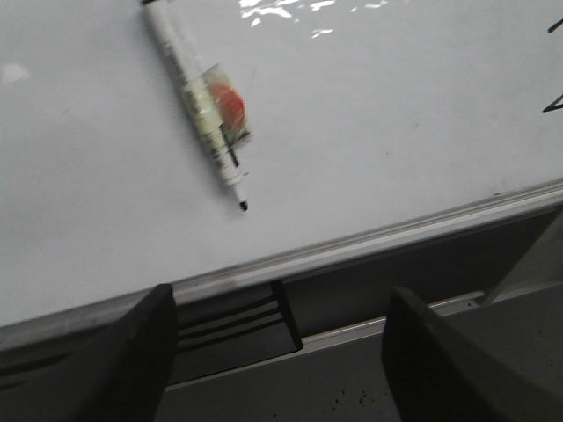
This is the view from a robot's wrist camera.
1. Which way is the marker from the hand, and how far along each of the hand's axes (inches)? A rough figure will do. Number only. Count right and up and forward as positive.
-2, 1, 6
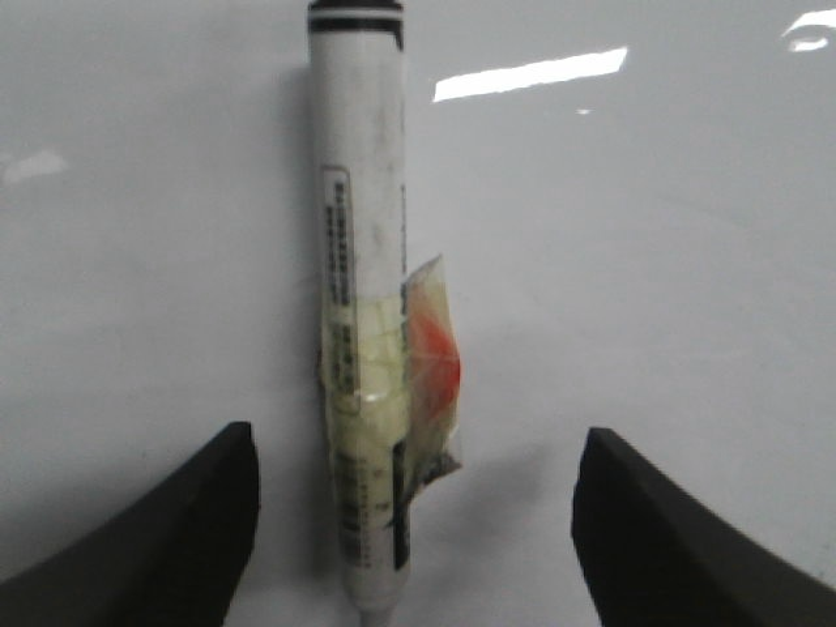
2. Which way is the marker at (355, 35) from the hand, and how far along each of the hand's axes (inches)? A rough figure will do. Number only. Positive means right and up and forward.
0, 3, 0
